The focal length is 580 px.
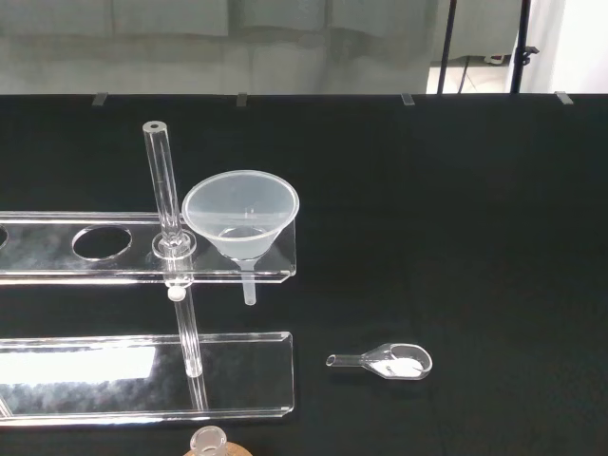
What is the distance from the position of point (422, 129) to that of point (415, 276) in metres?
0.350

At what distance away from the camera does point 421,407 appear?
562 millimetres

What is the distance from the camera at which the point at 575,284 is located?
69.4cm

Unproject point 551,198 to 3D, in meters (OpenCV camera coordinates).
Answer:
(0.345, -0.044, 0.826)

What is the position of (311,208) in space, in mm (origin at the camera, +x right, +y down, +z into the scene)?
(6, -28, 793)

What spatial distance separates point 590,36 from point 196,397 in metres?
1.230

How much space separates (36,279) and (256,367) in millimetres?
238

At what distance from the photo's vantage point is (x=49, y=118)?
958 mm

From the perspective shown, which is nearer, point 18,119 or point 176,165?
point 176,165

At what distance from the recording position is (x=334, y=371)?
58.9 cm

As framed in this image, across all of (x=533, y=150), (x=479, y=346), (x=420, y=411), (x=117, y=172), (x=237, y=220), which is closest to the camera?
(x=237, y=220)

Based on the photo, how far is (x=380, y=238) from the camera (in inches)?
29.45

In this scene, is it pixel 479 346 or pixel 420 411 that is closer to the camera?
pixel 420 411

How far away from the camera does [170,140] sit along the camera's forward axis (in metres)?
0.919

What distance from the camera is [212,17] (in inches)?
51.10

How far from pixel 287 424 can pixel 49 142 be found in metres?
0.610

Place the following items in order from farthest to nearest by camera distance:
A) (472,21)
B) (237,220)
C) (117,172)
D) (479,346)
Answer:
(472,21) → (117,172) → (479,346) → (237,220)

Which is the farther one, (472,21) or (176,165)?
(472,21)

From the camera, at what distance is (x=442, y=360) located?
604 mm

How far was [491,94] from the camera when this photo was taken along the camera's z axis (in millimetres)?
1060

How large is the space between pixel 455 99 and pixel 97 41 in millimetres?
808

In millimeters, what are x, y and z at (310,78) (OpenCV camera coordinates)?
(9, -362, 1393)

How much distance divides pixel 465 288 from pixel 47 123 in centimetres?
70.0
